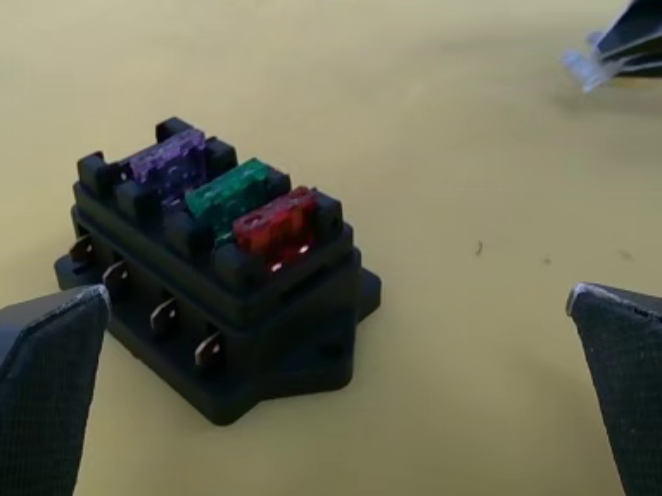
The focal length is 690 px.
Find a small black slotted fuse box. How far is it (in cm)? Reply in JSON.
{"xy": [234, 275], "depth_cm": 13.1}
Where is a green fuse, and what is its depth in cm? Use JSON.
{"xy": [237, 192], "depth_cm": 14.6}
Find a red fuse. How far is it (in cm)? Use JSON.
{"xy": [277, 232], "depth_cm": 13.7}
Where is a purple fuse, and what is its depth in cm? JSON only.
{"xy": [168, 166], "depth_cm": 15.6}
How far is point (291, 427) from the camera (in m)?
0.142
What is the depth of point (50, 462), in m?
0.080
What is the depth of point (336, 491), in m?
0.128
